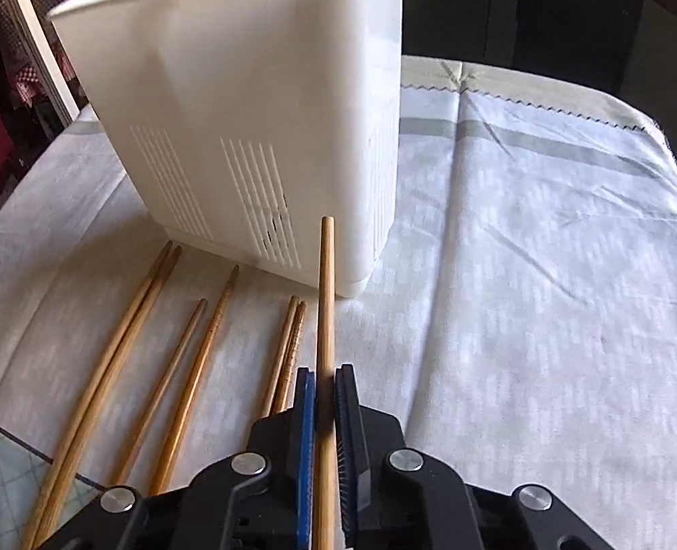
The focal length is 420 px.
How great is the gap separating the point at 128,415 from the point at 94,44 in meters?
0.173

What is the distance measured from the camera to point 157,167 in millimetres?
182

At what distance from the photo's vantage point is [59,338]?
0.211 meters

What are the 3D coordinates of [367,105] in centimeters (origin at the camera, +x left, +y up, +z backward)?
(-1.0, 5.4, -12.4)

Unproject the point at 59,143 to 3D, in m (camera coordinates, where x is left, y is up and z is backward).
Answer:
(0.285, 0.138, -0.343)

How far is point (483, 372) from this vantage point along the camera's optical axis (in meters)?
0.187

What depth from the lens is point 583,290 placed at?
8.22 inches

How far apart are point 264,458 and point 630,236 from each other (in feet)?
0.879

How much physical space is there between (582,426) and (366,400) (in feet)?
0.353

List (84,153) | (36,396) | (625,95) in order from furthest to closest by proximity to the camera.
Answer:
(625,95) → (84,153) → (36,396)

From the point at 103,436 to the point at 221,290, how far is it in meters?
0.103

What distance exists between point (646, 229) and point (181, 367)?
12.08 inches

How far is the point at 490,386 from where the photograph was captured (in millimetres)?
182

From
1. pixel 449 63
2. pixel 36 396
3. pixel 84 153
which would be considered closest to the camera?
pixel 36 396

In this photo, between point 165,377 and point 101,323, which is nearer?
point 165,377

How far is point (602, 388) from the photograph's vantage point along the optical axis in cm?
17.5

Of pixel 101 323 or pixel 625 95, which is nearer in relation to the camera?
pixel 101 323

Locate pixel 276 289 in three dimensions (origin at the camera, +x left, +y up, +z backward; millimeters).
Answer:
(33, -8, -221)

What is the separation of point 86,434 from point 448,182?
0.261 m

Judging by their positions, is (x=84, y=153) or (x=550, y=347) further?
(x=84, y=153)

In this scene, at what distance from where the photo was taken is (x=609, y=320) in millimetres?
196

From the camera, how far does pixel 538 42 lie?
1.112 m

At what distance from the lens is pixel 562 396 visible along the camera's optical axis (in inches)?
6.91
